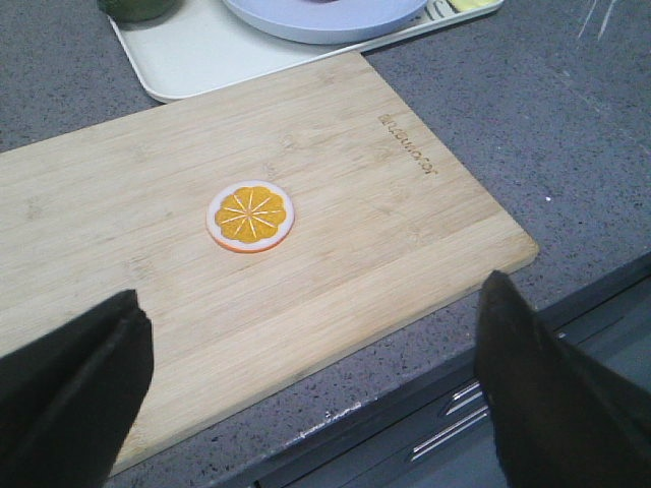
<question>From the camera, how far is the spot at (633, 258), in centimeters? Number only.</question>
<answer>32.9</answer>
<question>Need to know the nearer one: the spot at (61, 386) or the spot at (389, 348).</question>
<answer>spot at (61, 386)</answer>
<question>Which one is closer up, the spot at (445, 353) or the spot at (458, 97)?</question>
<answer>spot at (445, 353)</answer>
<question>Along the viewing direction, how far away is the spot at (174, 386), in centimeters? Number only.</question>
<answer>26.5</answer>
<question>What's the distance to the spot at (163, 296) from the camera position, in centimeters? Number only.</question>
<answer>29.6</answer>
